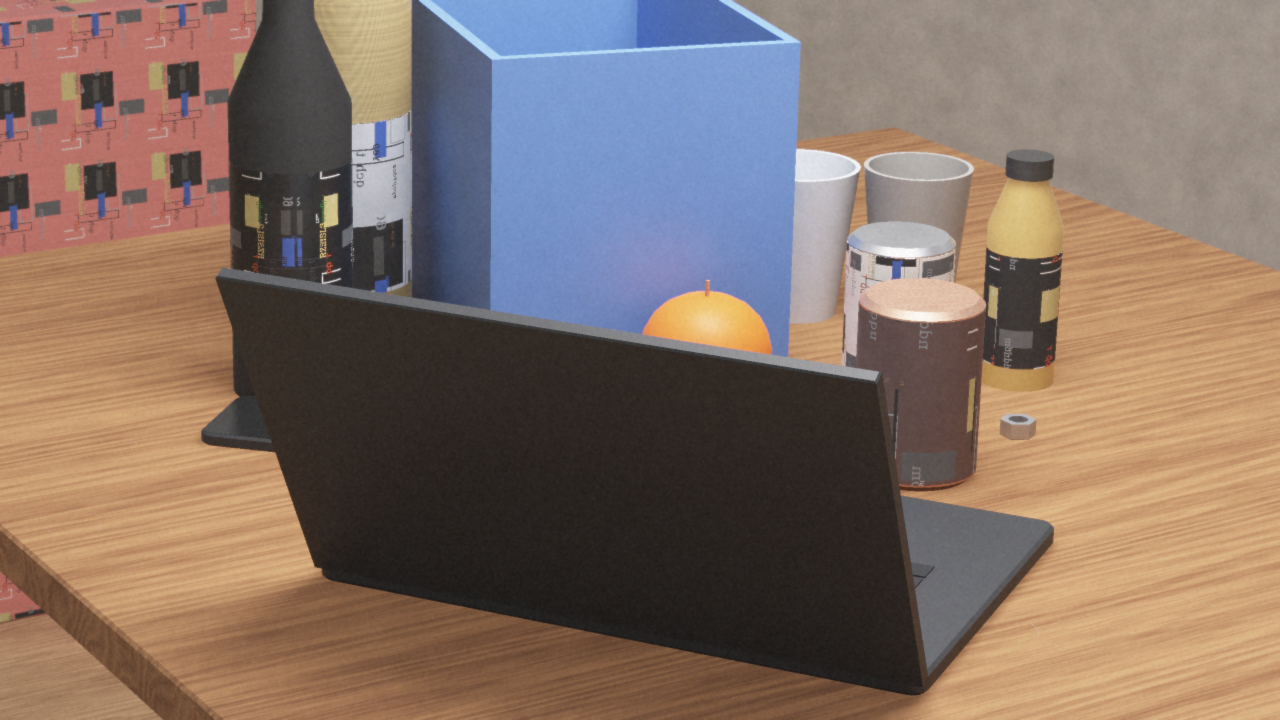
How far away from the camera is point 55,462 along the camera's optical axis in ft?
6.05

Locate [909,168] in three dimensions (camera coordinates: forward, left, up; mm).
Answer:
(2133, -184, 130)

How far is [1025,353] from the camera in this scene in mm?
1995

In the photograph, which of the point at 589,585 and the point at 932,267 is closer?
the point at 589,585

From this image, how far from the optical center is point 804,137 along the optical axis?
554.5cm

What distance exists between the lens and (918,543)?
172.3 cm

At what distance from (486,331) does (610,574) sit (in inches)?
6.59

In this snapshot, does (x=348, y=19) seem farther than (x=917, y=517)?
Yes

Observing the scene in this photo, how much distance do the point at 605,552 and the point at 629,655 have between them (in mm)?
61

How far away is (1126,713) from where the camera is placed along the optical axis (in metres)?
1.55

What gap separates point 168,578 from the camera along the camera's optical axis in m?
1.68

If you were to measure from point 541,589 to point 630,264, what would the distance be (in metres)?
0.39

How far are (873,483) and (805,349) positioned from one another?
2.022 feet

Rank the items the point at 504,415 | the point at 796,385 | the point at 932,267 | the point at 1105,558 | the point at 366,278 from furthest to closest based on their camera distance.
1. the point at 366,278
2. the point at 932,267
3. the point at 1105,558
4. the point at 504,415
5. the point at 796,385

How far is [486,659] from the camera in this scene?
1.59 m

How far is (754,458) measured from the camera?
1.48 metres

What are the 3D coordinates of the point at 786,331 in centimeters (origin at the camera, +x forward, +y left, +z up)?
(201.3, -9.4, 1.8)
